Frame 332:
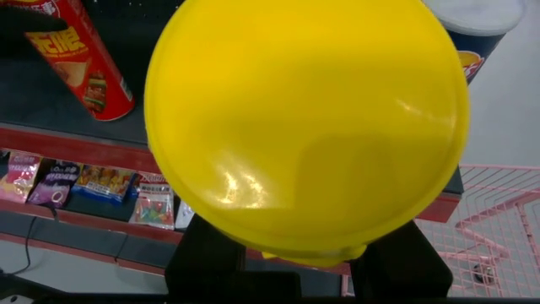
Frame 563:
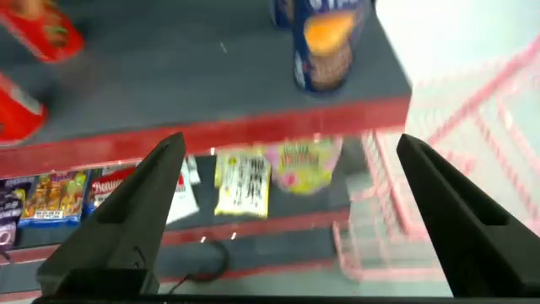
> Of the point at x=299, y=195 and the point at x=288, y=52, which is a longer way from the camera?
point at x=299, y=195
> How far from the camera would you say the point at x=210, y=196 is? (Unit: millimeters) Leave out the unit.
727
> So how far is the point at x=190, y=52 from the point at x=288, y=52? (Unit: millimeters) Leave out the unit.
135
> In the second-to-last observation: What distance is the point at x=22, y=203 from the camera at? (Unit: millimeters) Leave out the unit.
810
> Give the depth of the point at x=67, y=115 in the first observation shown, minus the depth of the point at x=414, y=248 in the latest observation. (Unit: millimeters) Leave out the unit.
-646
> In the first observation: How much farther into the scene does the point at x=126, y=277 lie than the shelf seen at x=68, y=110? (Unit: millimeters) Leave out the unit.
694
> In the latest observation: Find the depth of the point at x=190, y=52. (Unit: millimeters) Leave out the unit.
389
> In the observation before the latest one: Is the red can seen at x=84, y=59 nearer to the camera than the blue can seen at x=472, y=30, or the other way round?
blue can
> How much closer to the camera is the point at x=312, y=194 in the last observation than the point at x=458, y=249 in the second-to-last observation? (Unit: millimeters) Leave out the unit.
367
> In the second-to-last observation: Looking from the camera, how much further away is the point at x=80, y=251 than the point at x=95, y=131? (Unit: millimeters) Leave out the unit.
726
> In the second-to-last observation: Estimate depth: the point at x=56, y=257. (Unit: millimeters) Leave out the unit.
1176
